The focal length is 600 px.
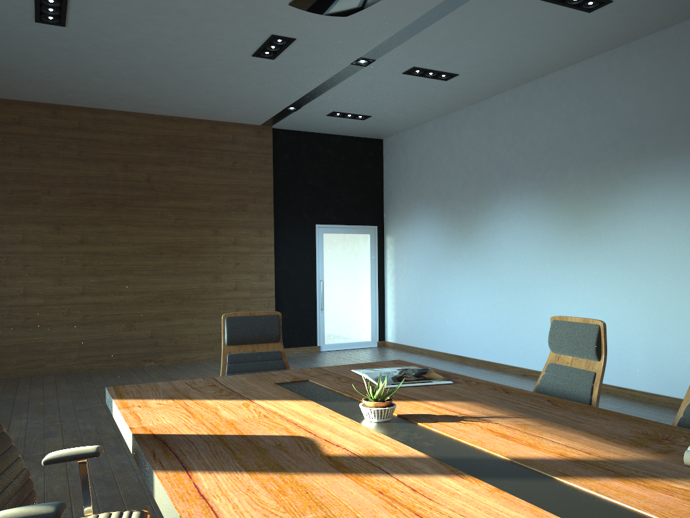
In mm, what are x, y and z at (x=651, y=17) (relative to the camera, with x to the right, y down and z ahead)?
(2866, -2519, 5587)

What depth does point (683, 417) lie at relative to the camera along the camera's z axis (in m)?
2.54

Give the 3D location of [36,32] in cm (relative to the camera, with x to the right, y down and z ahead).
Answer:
(-298, -245, 575)

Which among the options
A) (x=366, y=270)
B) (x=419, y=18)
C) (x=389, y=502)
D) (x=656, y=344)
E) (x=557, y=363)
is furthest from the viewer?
(x=366, y=270)

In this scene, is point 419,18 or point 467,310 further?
point 467,310

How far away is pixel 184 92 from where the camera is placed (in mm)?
7760

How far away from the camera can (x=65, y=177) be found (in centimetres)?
827

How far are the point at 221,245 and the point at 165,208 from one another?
0.99 metres

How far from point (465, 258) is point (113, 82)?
5231 mm

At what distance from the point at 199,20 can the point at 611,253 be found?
4.82 m

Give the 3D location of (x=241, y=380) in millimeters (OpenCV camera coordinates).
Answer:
(-561, 506, 3235)

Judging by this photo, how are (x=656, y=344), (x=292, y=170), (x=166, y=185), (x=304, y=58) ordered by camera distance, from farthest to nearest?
(x=292, y=170) > (x=166, y=185) > (x=304, y=58) > (x=656, y=344)

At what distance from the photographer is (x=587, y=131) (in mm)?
6708

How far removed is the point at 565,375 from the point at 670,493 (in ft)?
5.36

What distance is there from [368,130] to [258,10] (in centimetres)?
480

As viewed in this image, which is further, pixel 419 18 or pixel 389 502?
pixel 419 18

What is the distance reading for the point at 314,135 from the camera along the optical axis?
10.1 meters

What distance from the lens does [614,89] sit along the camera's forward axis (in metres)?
6.38

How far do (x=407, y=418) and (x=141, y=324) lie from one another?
7181mm

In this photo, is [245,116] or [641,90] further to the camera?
[245,116]

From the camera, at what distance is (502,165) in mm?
7955

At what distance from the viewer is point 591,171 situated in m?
6.67

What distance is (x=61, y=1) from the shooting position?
5122 mm
